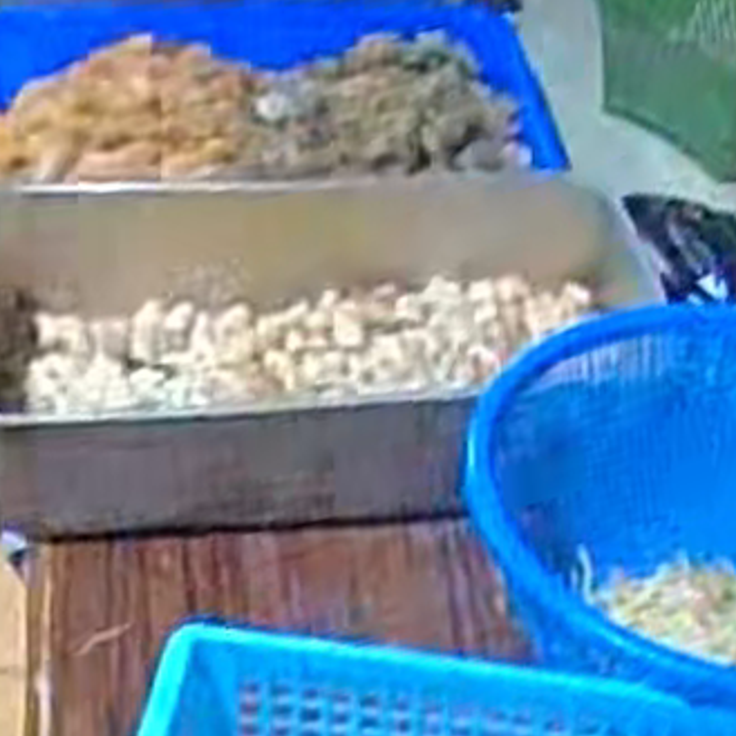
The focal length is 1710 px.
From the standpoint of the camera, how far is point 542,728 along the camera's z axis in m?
0.63

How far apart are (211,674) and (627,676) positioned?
0.16 metres

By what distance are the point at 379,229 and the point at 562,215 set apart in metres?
0.10

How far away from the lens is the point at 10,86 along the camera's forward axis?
1.13 metres

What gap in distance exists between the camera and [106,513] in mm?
808

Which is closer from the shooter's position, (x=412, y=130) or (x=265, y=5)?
(x=412, y=130)

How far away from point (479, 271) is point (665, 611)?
0.827 feet

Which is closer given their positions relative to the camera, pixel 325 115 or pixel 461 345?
pixel 461 345

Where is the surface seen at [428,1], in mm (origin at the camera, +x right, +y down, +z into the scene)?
(42, -248, 1176)

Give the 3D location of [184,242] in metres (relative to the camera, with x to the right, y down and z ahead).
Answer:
(-0.098, -0.067, 0.930)

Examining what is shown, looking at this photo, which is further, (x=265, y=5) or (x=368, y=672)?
(x=265, y=5)

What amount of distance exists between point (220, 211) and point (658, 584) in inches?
12.59

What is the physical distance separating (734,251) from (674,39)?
0.20 meters

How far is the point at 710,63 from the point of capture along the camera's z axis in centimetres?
107.2

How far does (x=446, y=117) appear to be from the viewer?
102.0cm

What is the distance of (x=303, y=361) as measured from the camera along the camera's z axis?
919mm

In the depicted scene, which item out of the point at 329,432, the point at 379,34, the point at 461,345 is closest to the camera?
the point at 329,432

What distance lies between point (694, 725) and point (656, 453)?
8.23 inches

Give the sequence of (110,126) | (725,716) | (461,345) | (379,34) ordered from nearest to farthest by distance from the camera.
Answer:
(725,716)
(461,345)
(110,126)
(379,34)

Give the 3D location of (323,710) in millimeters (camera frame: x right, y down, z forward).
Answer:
(-17, 131, 648)

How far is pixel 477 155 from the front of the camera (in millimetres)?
1030

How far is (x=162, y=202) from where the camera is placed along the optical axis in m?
0.93

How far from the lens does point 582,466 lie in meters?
0.81
